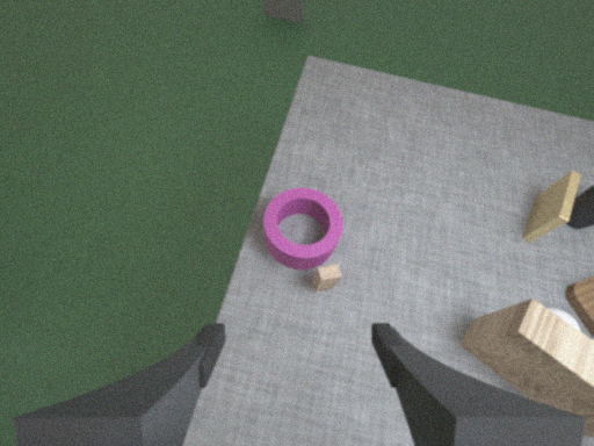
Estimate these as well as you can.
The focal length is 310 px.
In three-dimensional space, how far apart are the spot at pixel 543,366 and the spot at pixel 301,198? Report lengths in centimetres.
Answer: ~35 cm
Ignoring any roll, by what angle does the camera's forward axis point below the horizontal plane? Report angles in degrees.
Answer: ~61°
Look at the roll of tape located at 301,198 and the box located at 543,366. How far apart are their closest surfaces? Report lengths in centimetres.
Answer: ~21 cm
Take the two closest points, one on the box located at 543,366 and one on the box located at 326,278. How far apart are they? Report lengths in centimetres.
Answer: ~19 cm
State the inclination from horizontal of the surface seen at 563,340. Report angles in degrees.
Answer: ~0°
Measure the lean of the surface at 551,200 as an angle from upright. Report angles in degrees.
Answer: ~0°
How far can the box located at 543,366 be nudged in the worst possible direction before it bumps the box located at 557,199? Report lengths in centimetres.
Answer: ~18 cm
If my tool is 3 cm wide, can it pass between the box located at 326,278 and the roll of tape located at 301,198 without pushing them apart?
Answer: nope
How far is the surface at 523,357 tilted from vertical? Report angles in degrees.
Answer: ~0°
